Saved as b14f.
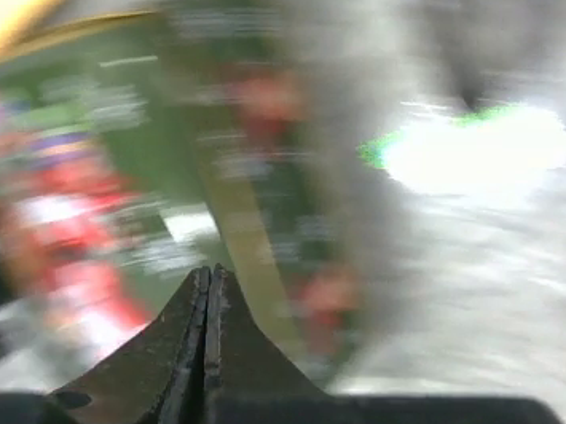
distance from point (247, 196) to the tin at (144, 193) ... 34 mm
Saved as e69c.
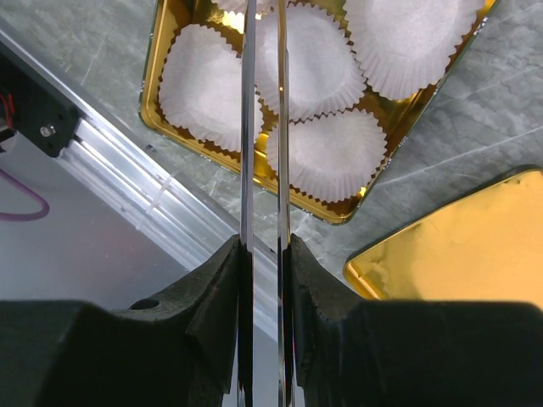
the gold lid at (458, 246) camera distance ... 273 mm
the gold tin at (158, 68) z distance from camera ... 236 mm
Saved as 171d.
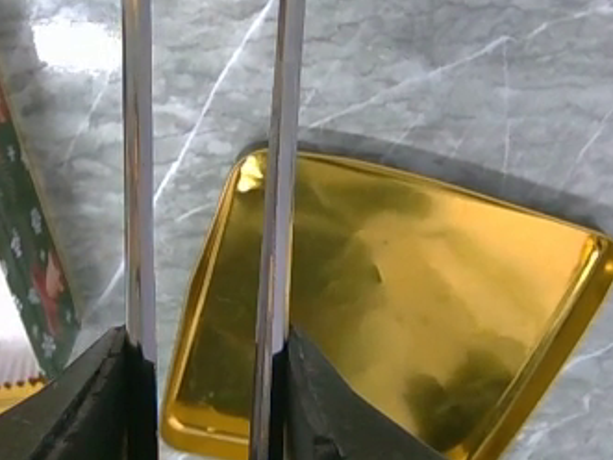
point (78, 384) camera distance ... 109 mm
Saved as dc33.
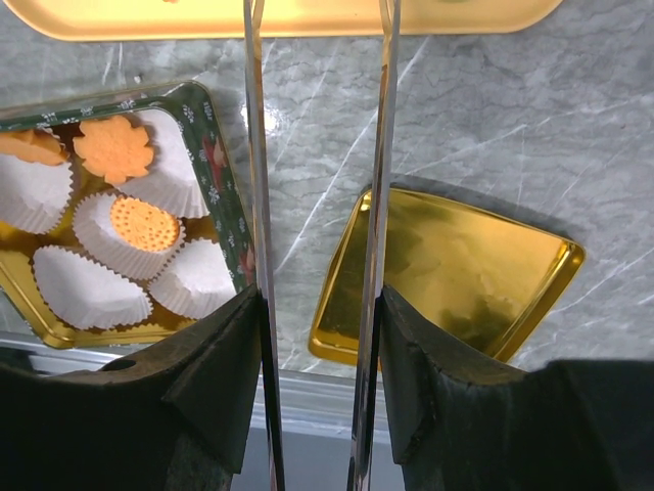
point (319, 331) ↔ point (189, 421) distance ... 290 mm
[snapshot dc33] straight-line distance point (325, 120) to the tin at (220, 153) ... 71 mm
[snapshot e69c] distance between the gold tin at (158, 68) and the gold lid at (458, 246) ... 271 mm
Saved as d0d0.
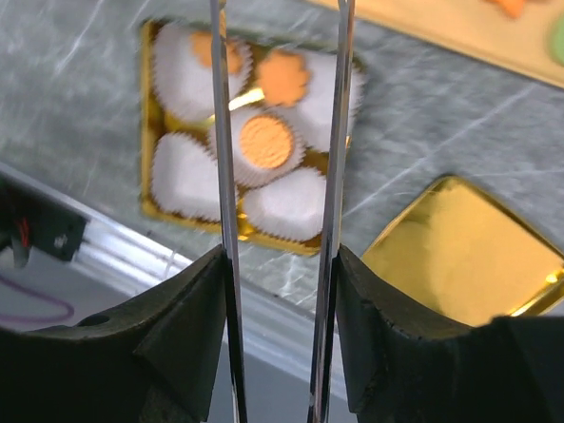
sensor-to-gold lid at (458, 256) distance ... 364 mm
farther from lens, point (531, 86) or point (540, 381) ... point (531, 86)
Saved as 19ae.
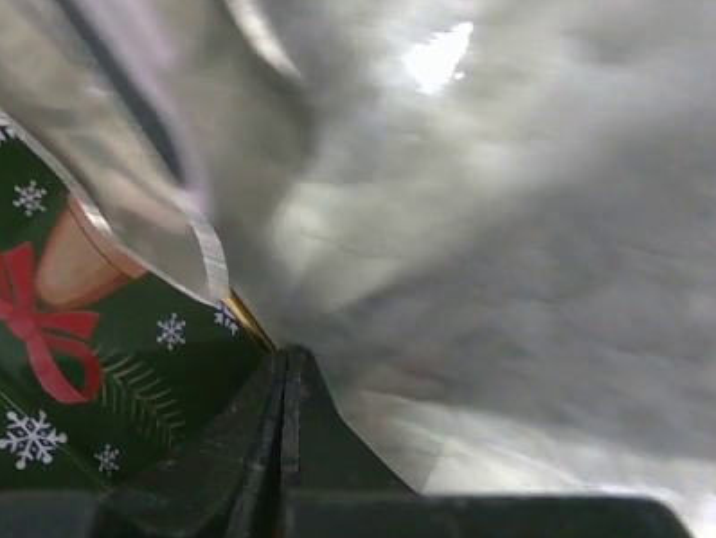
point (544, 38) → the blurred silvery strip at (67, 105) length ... 54 mm
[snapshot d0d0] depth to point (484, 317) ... 390 mm
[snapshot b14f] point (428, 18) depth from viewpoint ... 202 mm
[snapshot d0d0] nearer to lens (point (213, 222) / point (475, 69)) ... point (475, 69)
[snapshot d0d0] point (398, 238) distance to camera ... 366 mm
